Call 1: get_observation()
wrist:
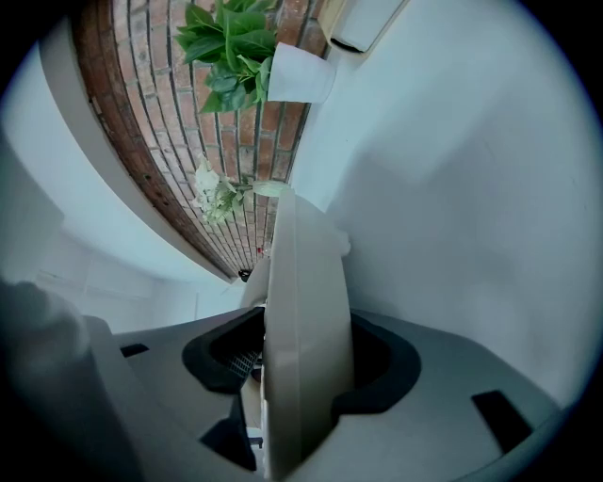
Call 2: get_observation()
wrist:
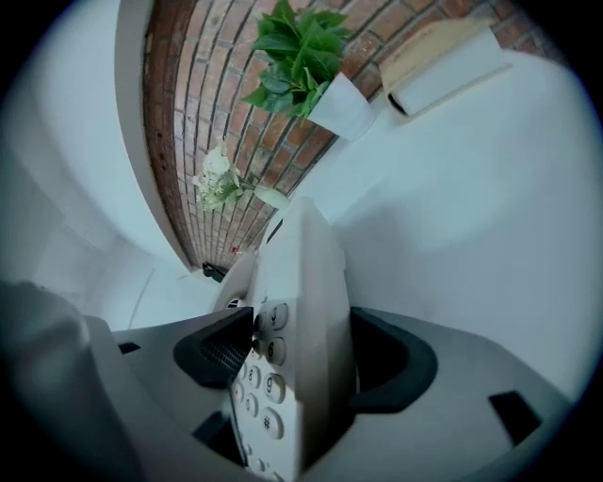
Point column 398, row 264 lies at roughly 90 mm from the camera.
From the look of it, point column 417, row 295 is 70 mm from the camera.
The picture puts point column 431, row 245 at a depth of 74 mm.
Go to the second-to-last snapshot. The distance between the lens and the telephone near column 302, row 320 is 67 mm.
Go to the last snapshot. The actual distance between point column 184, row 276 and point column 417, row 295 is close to 3086 mm.
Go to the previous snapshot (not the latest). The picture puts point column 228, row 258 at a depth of 1485 mm.
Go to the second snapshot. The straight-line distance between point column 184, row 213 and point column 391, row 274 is 1181 mm.
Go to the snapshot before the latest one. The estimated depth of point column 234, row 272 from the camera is 2243 mm.
